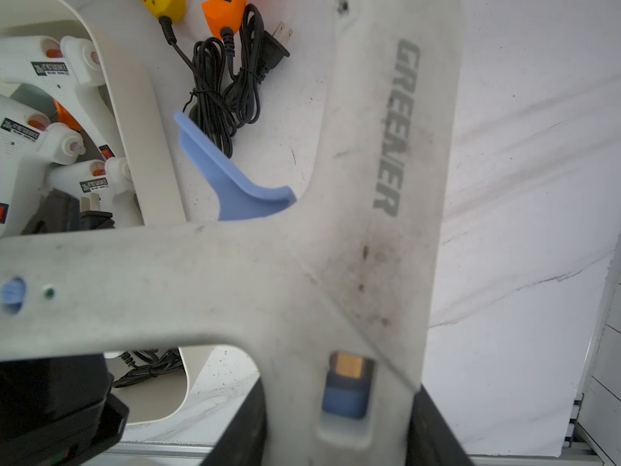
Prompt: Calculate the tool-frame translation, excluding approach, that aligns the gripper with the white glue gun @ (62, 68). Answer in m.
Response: 0.220 metres left, 0.104 metres up

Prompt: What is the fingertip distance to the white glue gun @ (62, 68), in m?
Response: Roughly 0.300 metres

